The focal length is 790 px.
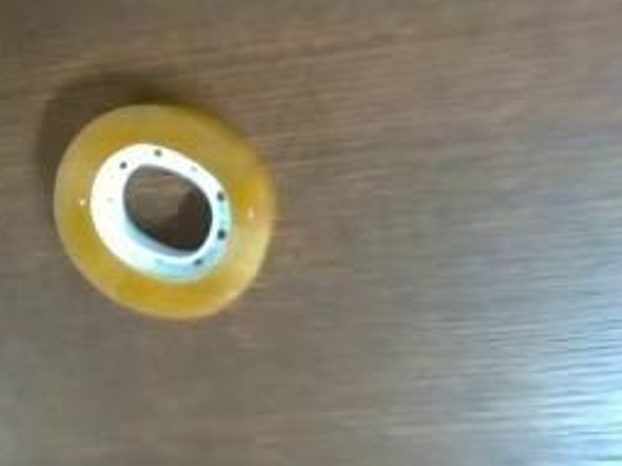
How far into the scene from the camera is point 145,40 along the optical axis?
209 millimetres

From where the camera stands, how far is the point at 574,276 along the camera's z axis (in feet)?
0.718

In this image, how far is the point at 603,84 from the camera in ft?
0.684

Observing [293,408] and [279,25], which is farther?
[293,408]

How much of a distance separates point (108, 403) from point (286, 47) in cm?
11.5

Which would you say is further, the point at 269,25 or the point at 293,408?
the point at 293,408

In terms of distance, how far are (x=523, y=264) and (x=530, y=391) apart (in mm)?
36

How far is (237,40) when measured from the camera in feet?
0.684

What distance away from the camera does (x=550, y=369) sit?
8.82 inches

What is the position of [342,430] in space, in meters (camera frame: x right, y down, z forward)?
(0.009, 0.057, 0.229)

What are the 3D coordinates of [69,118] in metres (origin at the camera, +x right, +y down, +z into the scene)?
(-0.067, -0.032, 0.214)

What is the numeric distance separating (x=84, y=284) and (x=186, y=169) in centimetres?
4.9

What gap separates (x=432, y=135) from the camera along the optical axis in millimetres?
212

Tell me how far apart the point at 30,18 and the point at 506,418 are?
172 mm

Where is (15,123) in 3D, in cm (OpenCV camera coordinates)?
(-8.2, -3.1, 21.4)

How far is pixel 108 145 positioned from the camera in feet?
0.663

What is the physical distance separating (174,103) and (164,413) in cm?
9.0

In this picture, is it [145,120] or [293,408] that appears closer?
[145,120]

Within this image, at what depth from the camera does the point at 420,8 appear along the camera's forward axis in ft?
0.675

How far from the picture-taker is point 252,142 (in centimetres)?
21.4

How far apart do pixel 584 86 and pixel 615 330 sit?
0.066 meters
